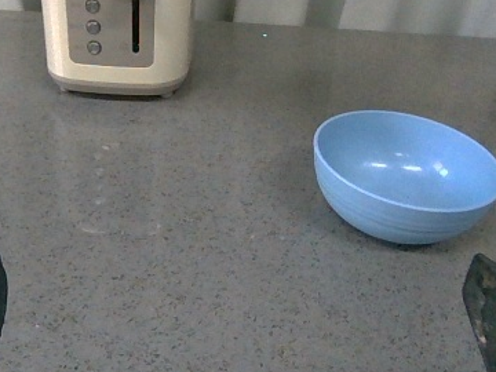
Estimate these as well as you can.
how far do the fingers have to go forward to get to the blue bowl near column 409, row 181
(Unit: m) Answer: 0.299 m along the approach axis.
Q: lateral offset of the blue bowl from the end effector's fingertips. (Unit: m) Answer: Close to 0.179 m to the right.
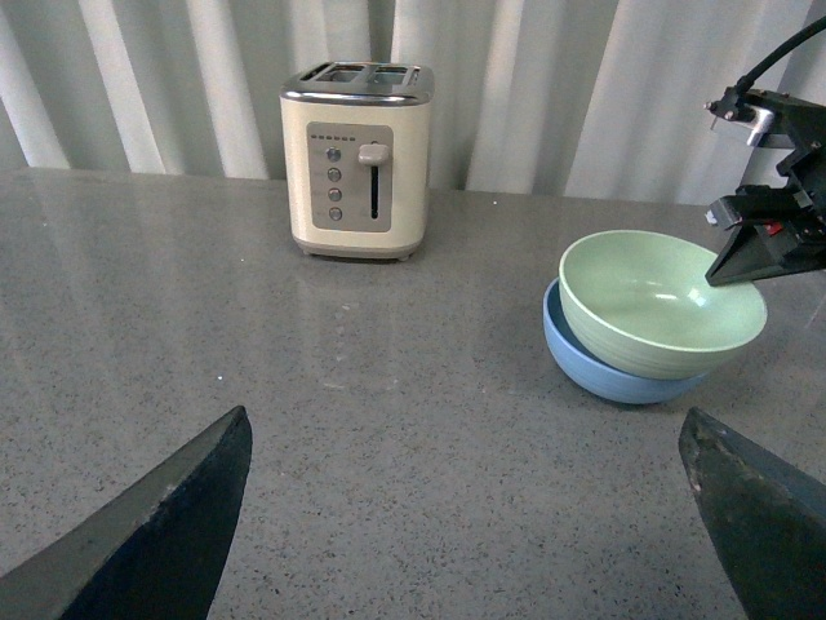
how far do the fingers have to go forward to get to the blue bowl near column 607, row 381
(Unit: m) Answer: 0.219 m along the approach axis.
Q: lateral offset of the green bowl near column 640, row 306 from the end effector's fingertips. (Unit: m) Answer: Close to 0.185 m to the right.
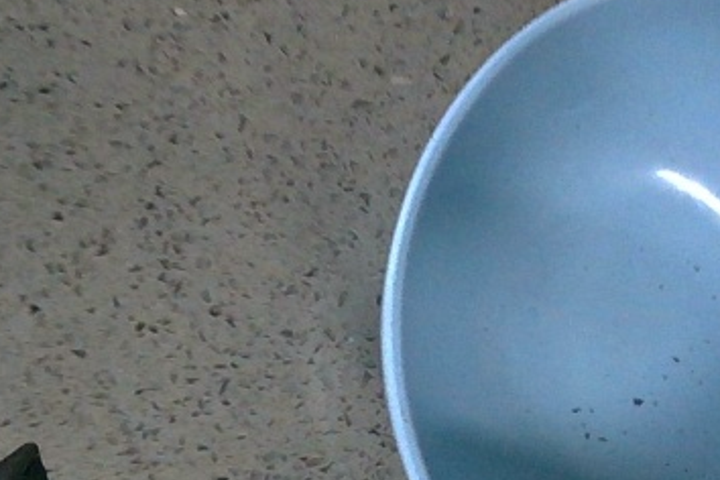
how far do the fingers have to go forward to get to the blue bowl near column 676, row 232
(Unit: m) Answer: 0.099 m along the approach axis.
Q: lateral offset of the blue bowl from the end effector's fingertips. (Unit: m) Answer: Close to 0.081 m to the right.
